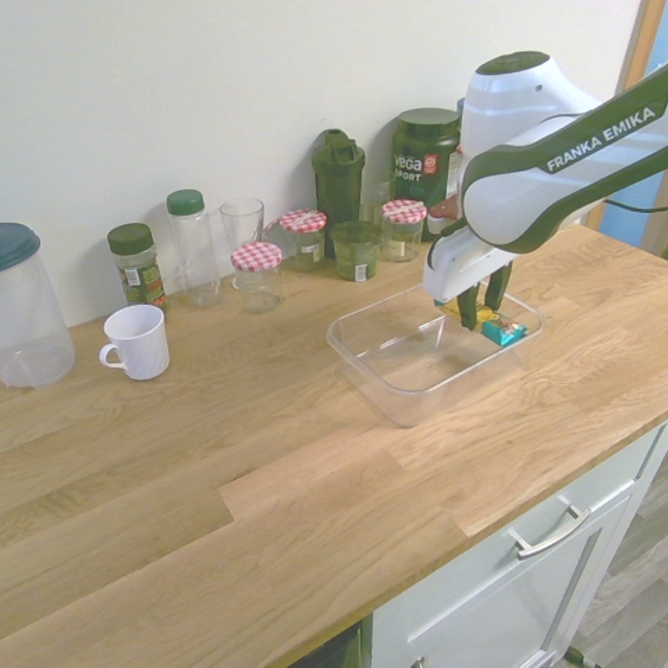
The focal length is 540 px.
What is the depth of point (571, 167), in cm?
41.5
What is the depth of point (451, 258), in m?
0.618
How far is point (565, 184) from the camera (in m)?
0.424
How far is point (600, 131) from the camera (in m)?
0.388
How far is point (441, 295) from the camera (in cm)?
64.8
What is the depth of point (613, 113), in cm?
37.7
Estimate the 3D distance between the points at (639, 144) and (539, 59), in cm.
18.6
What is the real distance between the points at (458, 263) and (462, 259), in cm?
0.7
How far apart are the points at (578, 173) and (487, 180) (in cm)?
7.6
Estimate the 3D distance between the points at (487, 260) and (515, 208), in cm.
21.0
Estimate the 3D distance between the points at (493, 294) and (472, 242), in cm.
14.8
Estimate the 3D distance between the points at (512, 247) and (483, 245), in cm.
15.6
